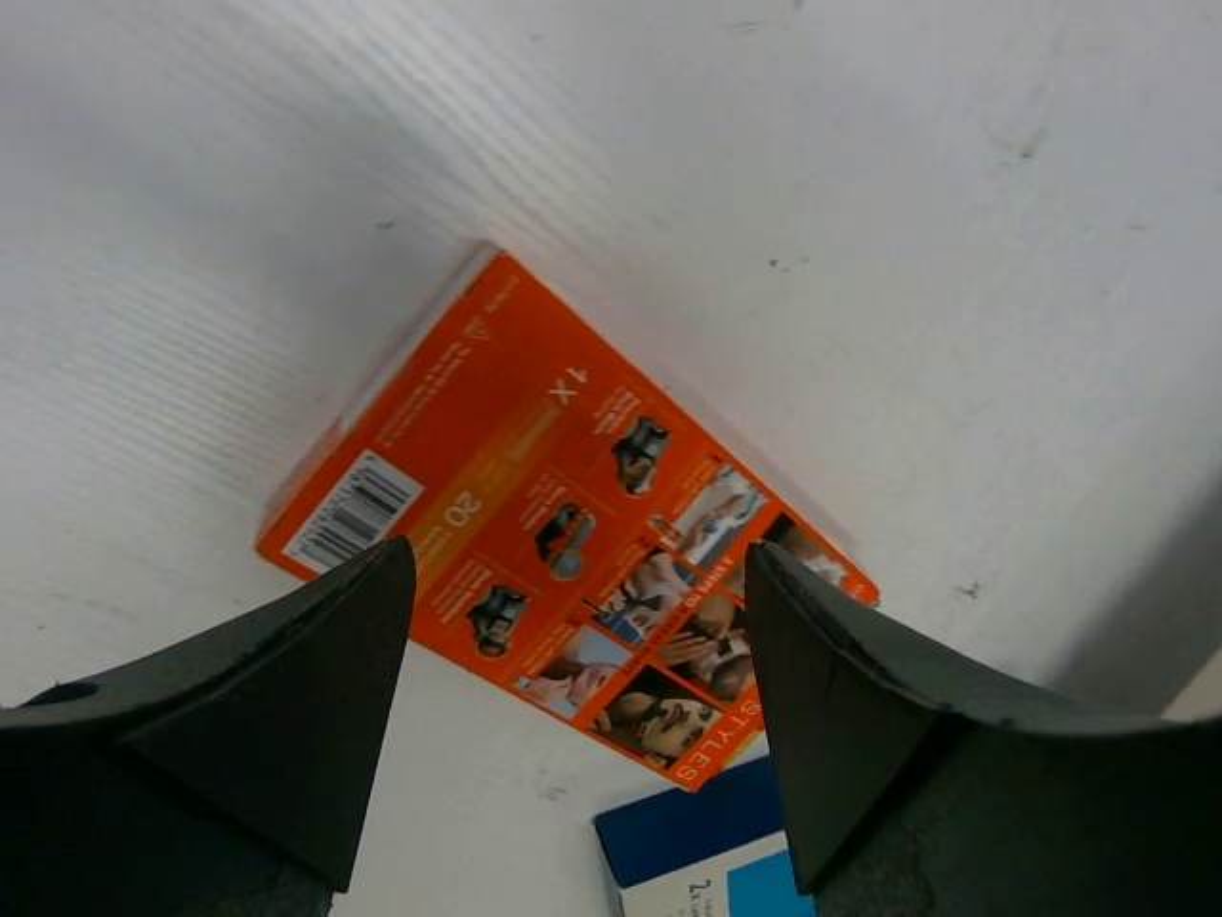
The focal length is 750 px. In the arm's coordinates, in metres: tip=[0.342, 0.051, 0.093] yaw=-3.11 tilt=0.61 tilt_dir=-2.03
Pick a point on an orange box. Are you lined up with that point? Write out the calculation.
Orange box: pixel (579, 524)
Spot straight below the gripper: (524, 459)
Gap right in the image ≈ 0.015 m
Gap up in the image ≈ -0.021 m
Image right, in the arm's axes = (cos(yaw), sin(yaw)) = (cos(-3.11), sin(-3.11)) = (-1.000, -0.032)
Image up, in the arm's axes = (-sin(yaw), cos(yaw)) = (0.032, -1.000)
Move = gap right × image right + gap up × image up = 0.015 × (-1.000, -0.032) + (-0.021) × (0.032, -1.000) = (-0.016, 0.021) m
New position = tip + move = (0.342, 0.051) + (-0.016, 0.021) = (0.326, 0.072) m
Length of the move = √((-0.016)² + 0.021²) = 0.026 m
Lined up (within 0.02 m)? 0.026 ≥ 0.02, so no
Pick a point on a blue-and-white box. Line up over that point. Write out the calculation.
Blue-and-white box: pixel (684, 854)
Spot straight below the gripper: (524, 459)
Gap right in the image ≈ 0.053 m
Gap up in the image ≈ -0.160 m
Image right, in the arm's axes = (cos(yaw), sin(yaw)) = (cos(-3.11), sin(-3.11)) = (-1.000, -0.032)
Image up, in the arm's axes = (-sin(yaw), cos(yaw)) = (0.032, -1.000)
Move = gap right × image right + gap up × image up = 0.053 × (-1.000, -0.032) + (-0.160) × (0.032, -1.000) = (-0.058, 0.158) m
New position = tip + move = (0.342, 0.051) + (-0.058, 0.158) = (0.284, 0.209) m
Length of the move = √((-0.058)² + 0.158²) = 0.168 m
Lined up before moving (within 0.02 m)? 0.168 ≥ 0.02, so no
